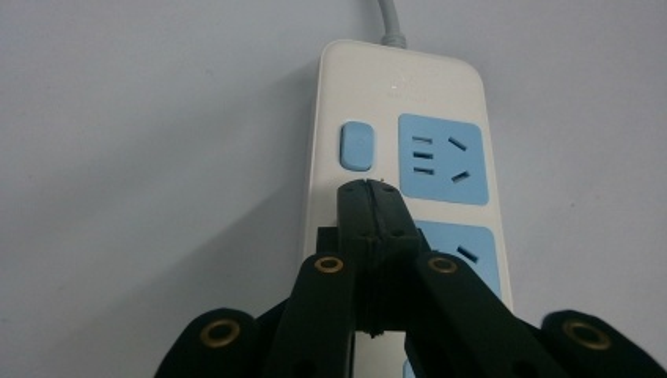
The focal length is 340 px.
Which object lies further away from the lens, the blue rocker switch located at (354, 145) or the spot at pixel (634, 101)? Answer in a sentence.
In this photo, of the blue rocker switch located at (354, 145) and the spot at pixel (634, 101), the more distant one is the spot at pixel (634, 101).
Depth difference? the spot at pixel (630, 226) vs. the spot at pixel (217, 243). (Unit: millimetres) Answer in a sentence.
Seen from the camera, the spot at pixel (630, 226) lies further off than the spot at pixel (217, 243) by about 38mm.
What is the distance between the camera and the spot at pixel (529, 192) (millimetres)? Answer in a sentence.
From where the picture was taken, the spot at pixel (529, 192) is about 165mm away.
Can you tell me which is farther away, the spot at pixel (519, 115) or the spot at pixel (164, 57)? Answer in a sentence.
Comparing the spot at pixel (519, 115) with the spot at pixel (164, 57), the object at greater depth is the spot at pixel (519, 115).
